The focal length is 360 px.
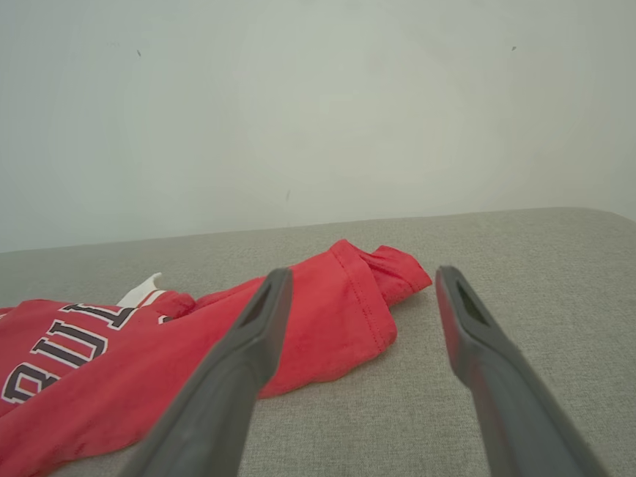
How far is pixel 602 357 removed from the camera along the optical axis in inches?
8.28

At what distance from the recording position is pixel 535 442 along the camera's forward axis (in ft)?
0.175

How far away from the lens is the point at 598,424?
17.3cm

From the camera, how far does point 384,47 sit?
1.795 ft

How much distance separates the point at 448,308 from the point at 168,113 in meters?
0.651

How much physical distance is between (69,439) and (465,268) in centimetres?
32.2

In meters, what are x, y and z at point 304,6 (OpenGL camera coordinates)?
(-0.017, 0.334, -0.548)

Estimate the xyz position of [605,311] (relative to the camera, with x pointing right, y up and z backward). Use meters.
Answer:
(0.228, -0.057, -0.247)

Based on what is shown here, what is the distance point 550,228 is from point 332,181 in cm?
36.1

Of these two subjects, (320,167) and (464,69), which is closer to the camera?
(464,69)

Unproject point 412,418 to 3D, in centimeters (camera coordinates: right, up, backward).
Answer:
(5.6, -10.9, -20.2)

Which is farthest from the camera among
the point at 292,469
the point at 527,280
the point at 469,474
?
the point at 527,280

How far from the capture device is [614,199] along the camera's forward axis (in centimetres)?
55.9

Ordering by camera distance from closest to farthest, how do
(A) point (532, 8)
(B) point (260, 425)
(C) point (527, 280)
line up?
(B) point (260, 425) → (C) point (527, 280) → (A) point (532, 8)

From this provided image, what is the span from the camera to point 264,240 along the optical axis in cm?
46.9

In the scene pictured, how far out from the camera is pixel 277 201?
665mm

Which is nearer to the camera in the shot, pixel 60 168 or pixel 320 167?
pixel 320 167

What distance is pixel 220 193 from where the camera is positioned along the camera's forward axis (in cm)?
67.7

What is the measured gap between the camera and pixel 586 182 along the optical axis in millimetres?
558

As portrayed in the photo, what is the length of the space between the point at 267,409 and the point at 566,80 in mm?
616

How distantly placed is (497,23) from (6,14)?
0.744m

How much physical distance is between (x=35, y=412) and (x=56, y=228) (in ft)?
2.052

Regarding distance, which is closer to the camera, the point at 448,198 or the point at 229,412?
the point at 229,412
